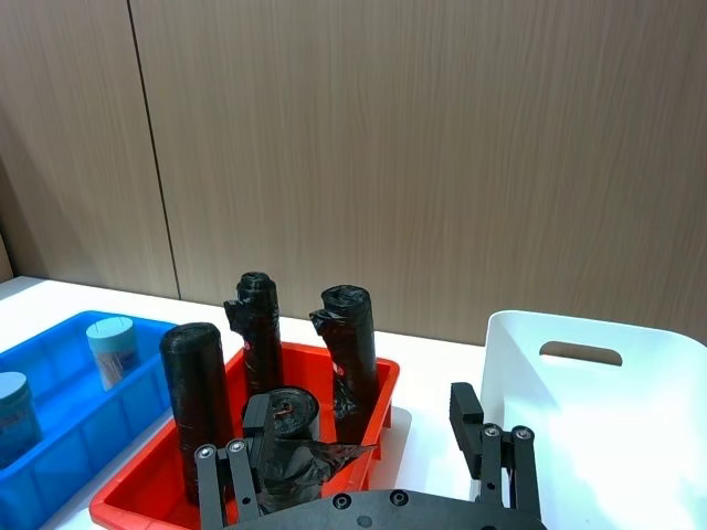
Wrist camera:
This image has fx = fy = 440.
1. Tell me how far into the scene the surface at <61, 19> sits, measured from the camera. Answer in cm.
62.9 cm
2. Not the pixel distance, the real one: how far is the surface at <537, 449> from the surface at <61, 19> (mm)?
842 mm
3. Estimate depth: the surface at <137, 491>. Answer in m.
0.328 m
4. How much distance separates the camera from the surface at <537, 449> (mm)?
435 mm
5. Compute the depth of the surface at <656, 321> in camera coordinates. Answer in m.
0.530 m
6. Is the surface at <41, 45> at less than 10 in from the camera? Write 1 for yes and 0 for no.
0
